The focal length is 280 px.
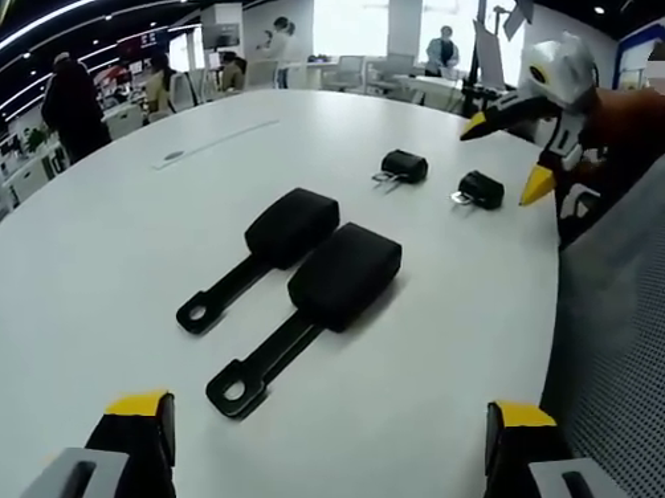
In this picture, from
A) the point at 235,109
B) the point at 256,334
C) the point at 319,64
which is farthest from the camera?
the point at 319,64

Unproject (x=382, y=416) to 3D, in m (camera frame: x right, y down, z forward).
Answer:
(0.028, 0.092, 0.133)

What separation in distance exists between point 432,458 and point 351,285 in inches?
4.54

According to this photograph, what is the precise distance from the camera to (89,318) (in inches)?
6.60

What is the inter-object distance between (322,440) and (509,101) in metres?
0.394

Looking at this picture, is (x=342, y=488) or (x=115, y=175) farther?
(x=115, y=175)

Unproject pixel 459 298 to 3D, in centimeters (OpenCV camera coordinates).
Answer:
(9.6, 3.7, 19.6)

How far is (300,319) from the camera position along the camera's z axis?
179 mm

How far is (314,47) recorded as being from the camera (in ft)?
11.680

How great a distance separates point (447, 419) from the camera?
0.424ft

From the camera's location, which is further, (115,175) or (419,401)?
(115,175)

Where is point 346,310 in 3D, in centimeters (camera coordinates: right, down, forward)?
(0.9, 3.8, 16.8)

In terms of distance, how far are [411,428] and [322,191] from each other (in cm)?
24.7

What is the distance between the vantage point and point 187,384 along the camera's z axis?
0.462 ft

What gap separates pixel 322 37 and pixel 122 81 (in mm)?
2944

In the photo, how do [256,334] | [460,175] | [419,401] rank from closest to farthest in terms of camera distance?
[419,401] < [256,334] < [460,175]

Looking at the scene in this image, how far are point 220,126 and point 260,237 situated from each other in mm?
448

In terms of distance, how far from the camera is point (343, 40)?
334.8 cm

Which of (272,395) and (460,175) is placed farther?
(460,175)

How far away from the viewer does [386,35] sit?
308.4 cm

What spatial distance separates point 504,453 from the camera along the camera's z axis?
0.186ft

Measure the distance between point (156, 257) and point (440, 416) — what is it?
0.851 ft

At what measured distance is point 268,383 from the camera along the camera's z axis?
0.147 m
